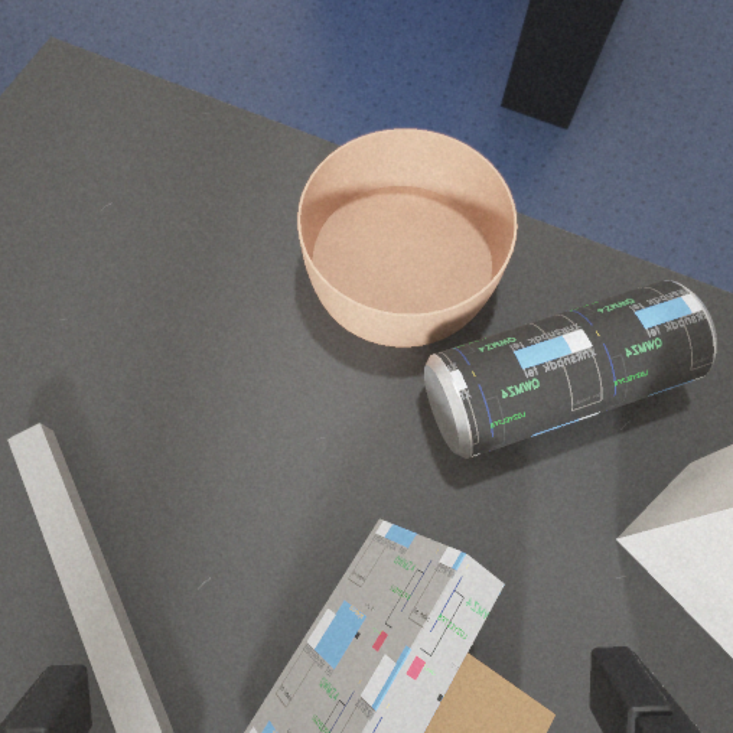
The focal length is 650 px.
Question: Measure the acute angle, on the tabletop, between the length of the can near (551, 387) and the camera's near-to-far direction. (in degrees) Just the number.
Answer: 70

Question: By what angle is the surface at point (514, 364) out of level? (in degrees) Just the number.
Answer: 6

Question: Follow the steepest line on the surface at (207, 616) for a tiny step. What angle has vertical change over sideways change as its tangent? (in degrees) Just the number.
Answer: 0

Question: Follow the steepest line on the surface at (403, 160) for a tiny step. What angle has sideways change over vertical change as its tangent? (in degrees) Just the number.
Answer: 4

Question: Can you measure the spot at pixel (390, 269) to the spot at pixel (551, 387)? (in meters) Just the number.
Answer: 0.121

